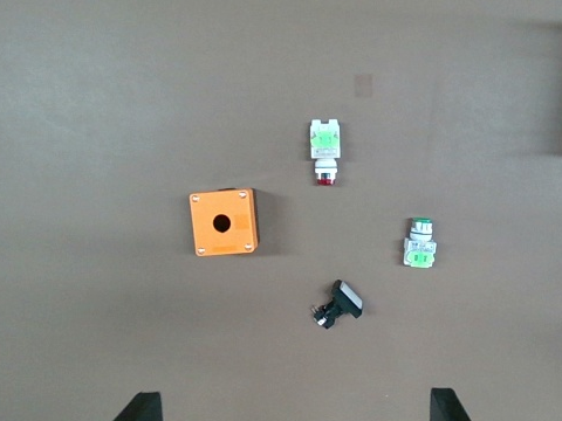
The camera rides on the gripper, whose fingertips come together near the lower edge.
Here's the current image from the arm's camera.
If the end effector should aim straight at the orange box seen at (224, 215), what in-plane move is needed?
left 0.117 meters; up 0.045 meters
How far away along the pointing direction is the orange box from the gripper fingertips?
approx. 0.394 meters
